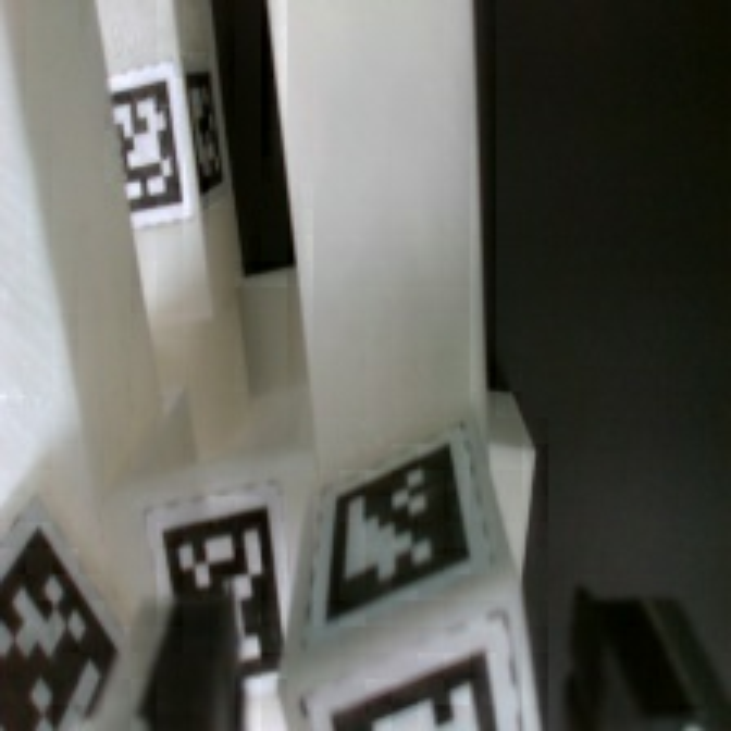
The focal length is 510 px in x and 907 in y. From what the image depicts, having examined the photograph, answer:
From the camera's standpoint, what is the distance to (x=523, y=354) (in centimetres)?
19.3

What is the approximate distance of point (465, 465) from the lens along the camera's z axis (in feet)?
0.266

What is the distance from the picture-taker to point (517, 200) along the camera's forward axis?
0.183m

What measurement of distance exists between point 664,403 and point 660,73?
0.224 feet

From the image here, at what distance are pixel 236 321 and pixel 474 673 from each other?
130 millimetres

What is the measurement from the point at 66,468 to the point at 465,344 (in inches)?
2.77

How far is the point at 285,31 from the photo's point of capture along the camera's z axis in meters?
0.079

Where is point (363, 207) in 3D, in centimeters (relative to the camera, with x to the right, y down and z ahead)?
(-0.1, -1.4, 8.4)

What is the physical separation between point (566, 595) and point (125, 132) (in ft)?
0.612

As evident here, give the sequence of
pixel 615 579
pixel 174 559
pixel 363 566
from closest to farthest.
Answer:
1. pixel 363 566
2. pixel 174 559
3. pixel 615 579

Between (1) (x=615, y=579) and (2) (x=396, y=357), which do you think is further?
(1) (x=615, y=579)

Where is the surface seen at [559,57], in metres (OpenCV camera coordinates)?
(0.064, -0.058, 0.175)

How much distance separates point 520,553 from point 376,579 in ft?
0.374

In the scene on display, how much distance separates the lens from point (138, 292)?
11.3 cm

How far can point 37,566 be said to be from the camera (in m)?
0.087

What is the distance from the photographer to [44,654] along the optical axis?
0.086m

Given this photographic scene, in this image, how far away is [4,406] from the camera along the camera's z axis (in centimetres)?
8.8

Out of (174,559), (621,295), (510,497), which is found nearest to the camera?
(174,559)

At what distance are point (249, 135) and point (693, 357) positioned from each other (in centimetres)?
16.9

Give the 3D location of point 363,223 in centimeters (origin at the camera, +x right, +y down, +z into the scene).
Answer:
(-0.1, -1.3, 8.4)

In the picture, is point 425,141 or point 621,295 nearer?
point 425,141

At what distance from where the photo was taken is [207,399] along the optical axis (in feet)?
0.552

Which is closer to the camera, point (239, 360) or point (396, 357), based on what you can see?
point (396, 357)
